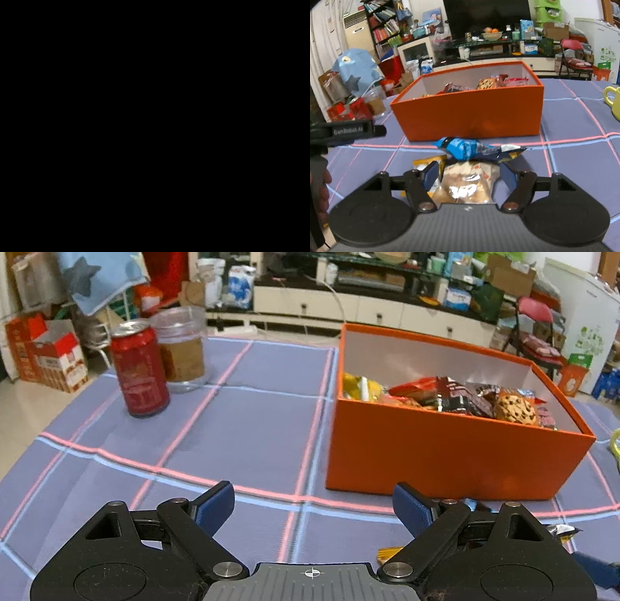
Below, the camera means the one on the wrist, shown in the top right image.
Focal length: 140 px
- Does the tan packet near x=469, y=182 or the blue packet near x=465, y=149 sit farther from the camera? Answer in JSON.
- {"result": "blue packet"}
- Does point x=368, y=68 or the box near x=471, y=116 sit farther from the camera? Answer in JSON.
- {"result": "point x=368, y=68"}
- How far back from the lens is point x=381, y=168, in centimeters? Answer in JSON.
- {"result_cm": 25.9}
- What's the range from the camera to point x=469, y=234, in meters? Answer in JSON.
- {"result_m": 0.042}
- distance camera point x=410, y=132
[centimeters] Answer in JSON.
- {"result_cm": 29.3}
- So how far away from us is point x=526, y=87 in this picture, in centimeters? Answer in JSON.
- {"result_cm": 20.0}
